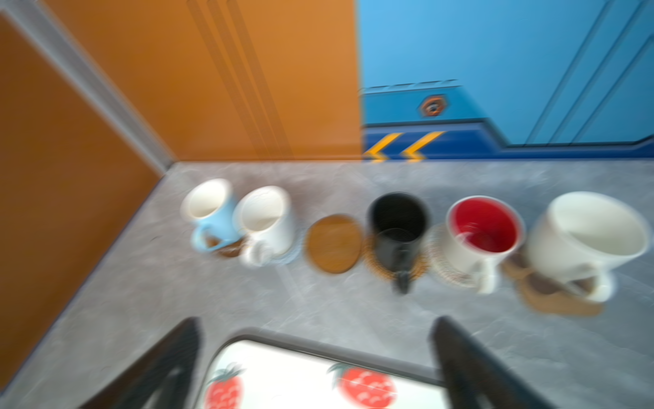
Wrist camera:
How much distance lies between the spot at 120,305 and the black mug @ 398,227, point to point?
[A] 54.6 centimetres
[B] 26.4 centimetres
[A] 54.6 centimetres
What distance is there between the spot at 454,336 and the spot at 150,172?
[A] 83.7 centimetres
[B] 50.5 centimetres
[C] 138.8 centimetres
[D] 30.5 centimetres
[A] 83.7 centimetres
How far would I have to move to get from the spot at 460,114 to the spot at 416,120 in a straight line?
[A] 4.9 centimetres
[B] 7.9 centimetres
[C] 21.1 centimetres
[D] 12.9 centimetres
[B] 7.9 centimetres
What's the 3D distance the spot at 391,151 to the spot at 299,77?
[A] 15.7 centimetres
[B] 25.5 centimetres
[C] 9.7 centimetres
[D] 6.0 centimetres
[B] 25.5 centimetres
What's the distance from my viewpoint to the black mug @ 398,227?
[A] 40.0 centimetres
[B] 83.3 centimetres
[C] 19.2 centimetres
[A] 40.0 centimetres
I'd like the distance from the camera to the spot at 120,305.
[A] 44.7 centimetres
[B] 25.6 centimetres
[A] 44.7 centimetres
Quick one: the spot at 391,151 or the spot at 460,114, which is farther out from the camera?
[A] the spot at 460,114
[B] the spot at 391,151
[B] the spot at 391,151
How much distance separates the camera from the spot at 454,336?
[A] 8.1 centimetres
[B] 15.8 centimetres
[A] 8.1 centimetres
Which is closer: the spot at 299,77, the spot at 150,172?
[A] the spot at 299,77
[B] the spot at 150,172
[A] the spot at 299,77
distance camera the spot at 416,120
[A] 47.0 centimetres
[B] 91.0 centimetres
[A] 47.0 centimetres
